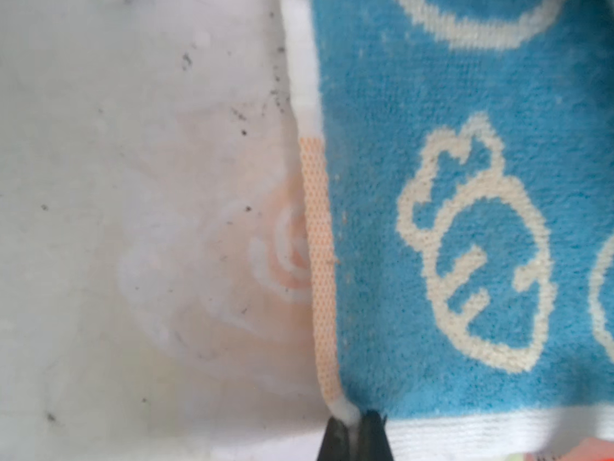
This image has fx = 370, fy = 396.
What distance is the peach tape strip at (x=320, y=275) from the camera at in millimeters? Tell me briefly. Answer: Estimated at 92 millimetres.
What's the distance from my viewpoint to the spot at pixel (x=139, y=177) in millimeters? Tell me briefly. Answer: Maybe 90 millimetres.
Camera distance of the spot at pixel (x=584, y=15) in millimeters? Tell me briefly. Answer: Maybe 72 millimetres.
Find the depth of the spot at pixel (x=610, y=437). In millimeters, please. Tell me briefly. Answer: Around 93 millimetres.
